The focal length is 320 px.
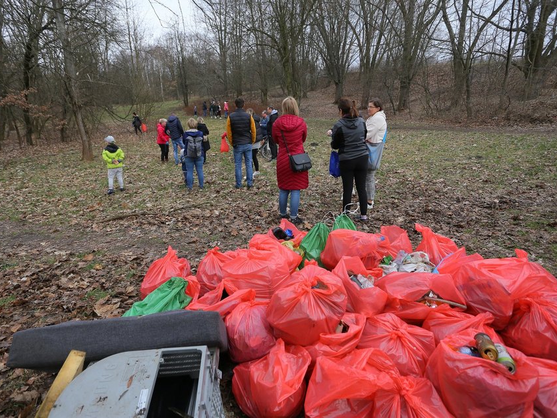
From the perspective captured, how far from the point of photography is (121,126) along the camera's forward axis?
22.6 m

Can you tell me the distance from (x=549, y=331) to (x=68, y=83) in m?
14.3

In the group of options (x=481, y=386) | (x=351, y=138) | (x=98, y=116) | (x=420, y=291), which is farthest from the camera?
(x=98, y=116)

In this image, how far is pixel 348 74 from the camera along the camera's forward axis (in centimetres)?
3597

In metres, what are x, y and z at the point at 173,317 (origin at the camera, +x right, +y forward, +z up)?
(-0.62, 1.86, -0.64)

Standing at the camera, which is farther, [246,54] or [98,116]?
[246,54]

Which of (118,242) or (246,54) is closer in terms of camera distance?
(118,242)

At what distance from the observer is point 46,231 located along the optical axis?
5.71m

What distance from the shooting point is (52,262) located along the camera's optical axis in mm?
4152

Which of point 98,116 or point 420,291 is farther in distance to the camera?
point 98,116

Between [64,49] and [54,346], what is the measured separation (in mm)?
12105

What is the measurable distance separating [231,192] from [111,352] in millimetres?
5304

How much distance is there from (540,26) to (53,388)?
20.2 metres

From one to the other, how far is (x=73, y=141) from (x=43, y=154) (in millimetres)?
4412

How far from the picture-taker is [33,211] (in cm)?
680

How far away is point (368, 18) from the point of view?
2260 cm

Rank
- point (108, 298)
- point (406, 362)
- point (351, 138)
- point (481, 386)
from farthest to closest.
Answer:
point (351, 138), point (108, 298), point (406, 362), point (481, 386)

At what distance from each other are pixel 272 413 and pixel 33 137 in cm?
2233

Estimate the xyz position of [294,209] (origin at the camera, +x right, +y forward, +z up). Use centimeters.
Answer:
(24, 471, -1)

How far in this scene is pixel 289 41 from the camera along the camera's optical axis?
15.5 metres

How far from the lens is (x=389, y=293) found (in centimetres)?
225

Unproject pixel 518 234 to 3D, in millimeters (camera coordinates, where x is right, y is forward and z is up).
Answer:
(3047, 4096, -323)

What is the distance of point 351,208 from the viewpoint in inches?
200
